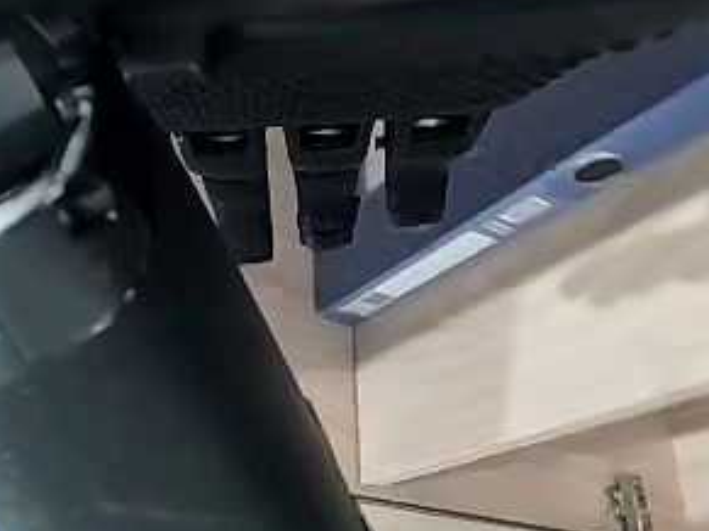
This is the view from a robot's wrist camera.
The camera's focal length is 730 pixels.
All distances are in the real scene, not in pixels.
Distance from the spot at (359,364) to the spot at (503,181)? No need to be exact.
189 mm
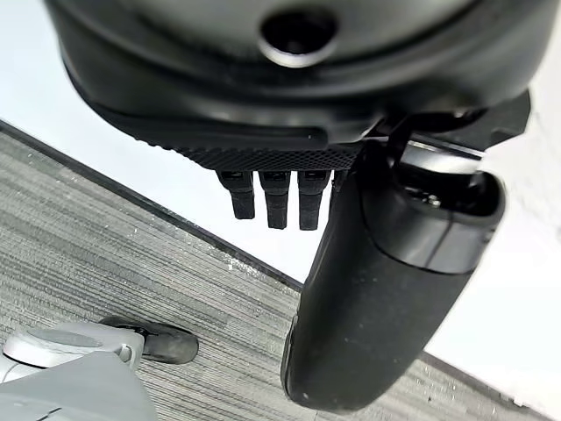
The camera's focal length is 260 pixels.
Distance from the spot at (176,239) to the spot at (190,367)? No need to be exact.
274 mm
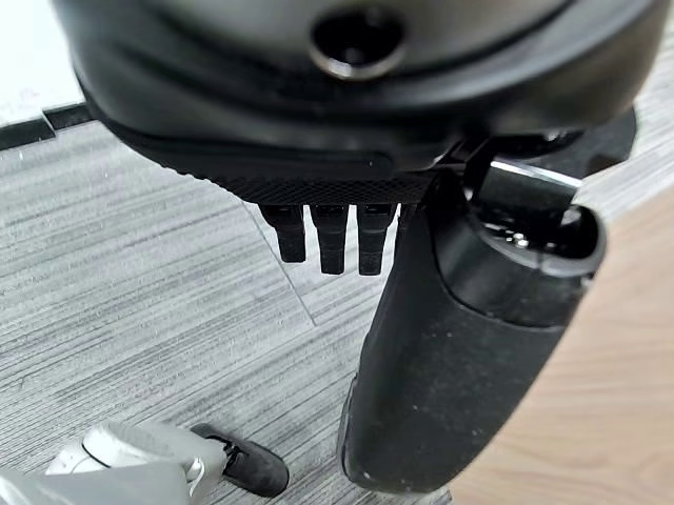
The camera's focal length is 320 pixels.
Distance from the spot at (553,413) to the spot at (315,451)? No need to be exact.
405 mm
